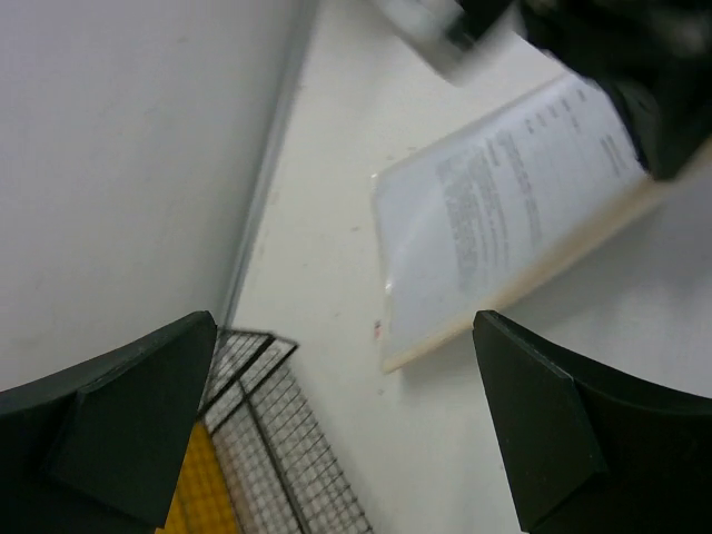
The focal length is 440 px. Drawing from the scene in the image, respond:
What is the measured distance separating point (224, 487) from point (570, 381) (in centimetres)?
52.5

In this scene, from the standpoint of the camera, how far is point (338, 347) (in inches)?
18.75

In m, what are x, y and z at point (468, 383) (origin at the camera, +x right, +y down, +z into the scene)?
(0.099, 0.099, 0.390)

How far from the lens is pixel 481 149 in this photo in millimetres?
420

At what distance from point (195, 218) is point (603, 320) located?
0.502 m

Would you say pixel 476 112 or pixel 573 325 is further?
pixel 476 112

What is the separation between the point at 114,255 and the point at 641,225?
0.548m

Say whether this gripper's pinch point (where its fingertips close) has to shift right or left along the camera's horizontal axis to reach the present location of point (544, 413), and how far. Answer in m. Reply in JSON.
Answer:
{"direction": "right", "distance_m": 0.047}

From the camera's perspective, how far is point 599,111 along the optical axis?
35.7 centimetres

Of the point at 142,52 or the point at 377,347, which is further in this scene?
the point at 142,52

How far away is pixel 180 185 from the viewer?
571 millimetres

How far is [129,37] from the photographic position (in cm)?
49.5

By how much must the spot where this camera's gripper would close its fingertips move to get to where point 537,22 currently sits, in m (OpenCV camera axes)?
(0.073, -0.111, 0.013)

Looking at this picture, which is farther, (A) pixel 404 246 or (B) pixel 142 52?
(B) pixel 142 52

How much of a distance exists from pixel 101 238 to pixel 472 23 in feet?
1.642

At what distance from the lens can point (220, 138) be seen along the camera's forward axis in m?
0.605

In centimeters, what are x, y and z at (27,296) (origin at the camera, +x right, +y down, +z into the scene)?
(-35.2, 2.5, 45.6)

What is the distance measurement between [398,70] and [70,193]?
0.396 m

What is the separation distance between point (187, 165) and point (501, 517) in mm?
534

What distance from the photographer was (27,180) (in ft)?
1.447

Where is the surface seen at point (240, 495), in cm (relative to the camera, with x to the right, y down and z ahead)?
(-13.9, 26.2, 50.8)

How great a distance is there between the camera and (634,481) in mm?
65

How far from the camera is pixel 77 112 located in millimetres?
466

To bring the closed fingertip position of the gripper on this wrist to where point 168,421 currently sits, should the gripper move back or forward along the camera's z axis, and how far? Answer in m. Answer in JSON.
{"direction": "back", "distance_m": 0.034}

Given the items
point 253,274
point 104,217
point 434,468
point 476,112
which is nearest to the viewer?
point 434,468

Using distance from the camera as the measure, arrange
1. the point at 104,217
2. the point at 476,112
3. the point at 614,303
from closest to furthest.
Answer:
the point at 614,303 < the point at 476,112 < the point at 104,217

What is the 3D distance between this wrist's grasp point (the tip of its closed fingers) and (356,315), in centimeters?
32.3
